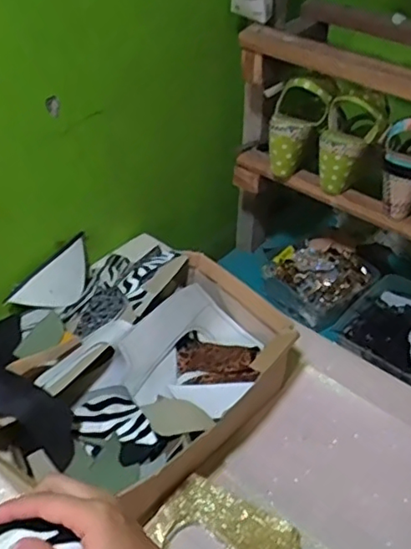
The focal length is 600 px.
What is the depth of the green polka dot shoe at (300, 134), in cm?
87.2
